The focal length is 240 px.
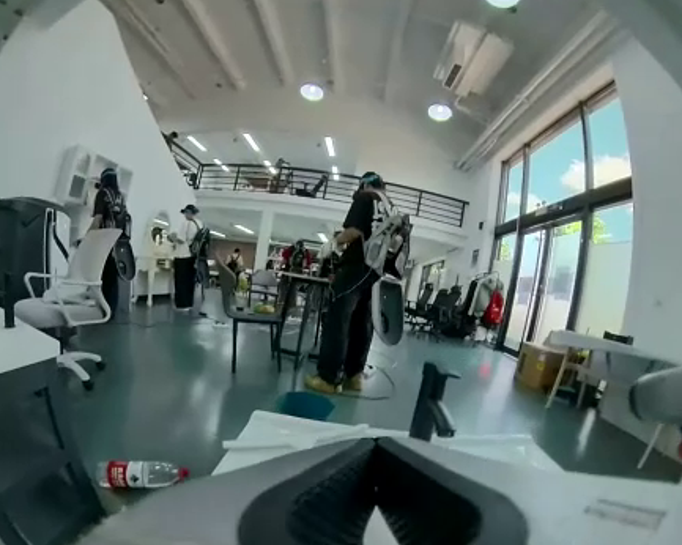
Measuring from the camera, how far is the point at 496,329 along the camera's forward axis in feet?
12.363

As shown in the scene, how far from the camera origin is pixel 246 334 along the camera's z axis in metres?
2.545

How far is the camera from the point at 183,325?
2.465 meters

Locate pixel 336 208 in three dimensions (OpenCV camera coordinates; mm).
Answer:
(-122, -1531, 5707)

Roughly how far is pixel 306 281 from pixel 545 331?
349.7 cm

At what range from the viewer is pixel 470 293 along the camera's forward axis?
4212mm

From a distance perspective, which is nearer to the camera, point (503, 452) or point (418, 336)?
point (503, 452)

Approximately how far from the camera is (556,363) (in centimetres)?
177.1

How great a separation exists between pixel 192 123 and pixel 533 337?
965.5cm

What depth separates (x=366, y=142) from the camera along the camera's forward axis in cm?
595.0

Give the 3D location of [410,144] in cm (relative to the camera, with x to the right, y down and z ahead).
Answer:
(171.3, -339.2, 579.2)

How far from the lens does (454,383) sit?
6.217 ft

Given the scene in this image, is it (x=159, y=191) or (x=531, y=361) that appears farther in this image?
(x=159, y=191)

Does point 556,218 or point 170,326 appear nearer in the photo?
point 170,326

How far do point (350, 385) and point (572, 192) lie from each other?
4102 mm

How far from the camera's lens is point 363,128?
5.896 m

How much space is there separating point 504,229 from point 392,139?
3600 mm

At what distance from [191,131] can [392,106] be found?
5674 millimetres

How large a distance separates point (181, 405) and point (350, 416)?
937 mm

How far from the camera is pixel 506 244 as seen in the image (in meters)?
4.226

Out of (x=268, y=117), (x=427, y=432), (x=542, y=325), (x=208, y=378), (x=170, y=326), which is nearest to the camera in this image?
(x=427, y=432)

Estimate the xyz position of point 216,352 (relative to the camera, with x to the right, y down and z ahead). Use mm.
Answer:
(-1090, 651, 1867)

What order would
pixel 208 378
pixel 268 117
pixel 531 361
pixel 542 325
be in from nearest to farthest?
pixel 208 378, pixel 531 361, pixel 542 325, pixel 268 117
